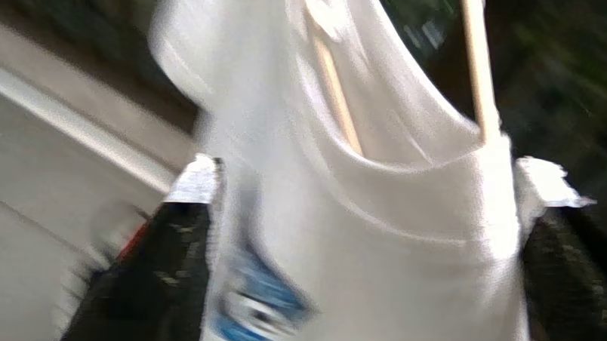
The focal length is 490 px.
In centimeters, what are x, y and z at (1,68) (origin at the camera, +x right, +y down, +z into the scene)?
(-83.9, -28.4, 141.5)

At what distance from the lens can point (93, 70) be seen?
138.0 cm

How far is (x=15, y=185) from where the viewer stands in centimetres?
138.1

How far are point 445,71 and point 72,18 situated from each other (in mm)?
960

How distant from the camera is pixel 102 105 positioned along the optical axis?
4.506 ft

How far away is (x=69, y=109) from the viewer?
137.5 centimetres

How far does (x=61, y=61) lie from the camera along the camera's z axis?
4.719 feet

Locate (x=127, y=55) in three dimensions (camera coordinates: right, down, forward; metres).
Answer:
(-0.438, -0.288, 1.262)

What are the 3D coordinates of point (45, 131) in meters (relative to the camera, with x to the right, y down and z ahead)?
(-0.768, -0.115, 1.504)

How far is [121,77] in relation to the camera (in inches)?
52.63

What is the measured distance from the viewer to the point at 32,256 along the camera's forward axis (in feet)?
4.182

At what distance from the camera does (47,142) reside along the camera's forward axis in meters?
1.484

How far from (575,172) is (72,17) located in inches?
47.72

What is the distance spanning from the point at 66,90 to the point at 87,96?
6.1 cm

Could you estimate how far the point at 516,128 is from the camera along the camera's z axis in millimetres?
853

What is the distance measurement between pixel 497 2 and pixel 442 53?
0.409 ft

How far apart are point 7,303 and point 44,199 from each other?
0.298m
